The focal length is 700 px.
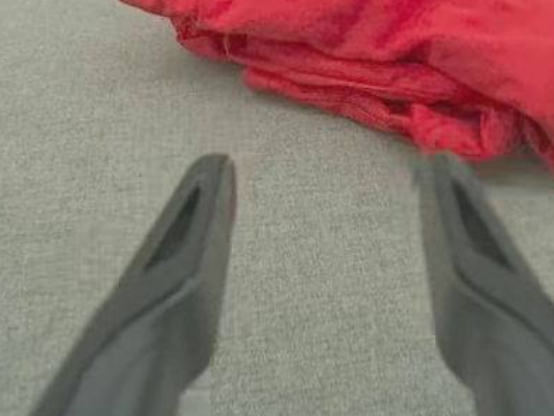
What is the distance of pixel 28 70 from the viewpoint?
1.017 ft

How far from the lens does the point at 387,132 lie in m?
0.260

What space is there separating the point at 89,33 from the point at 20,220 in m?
0.119

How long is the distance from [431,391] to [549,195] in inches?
3.36

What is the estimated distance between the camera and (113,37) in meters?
0.323

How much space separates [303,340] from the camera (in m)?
0.209

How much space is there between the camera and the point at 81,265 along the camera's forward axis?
23.1cm

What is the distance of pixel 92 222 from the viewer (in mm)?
242

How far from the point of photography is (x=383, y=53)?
24.5 cm

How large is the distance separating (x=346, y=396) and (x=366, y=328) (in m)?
0.021

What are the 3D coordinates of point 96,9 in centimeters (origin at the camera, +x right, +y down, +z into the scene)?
(-9.0, -10.0, 34.5)

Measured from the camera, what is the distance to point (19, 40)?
331mm

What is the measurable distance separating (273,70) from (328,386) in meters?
0.127

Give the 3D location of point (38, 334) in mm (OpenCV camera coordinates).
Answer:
(-71, 37, 217)

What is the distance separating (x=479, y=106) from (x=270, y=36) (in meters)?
0.083

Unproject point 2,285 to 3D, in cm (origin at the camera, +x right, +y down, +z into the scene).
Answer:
(-8.7, 2.4, 22.9)

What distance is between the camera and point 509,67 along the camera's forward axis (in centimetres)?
22.5

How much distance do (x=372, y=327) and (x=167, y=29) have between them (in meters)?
0.184
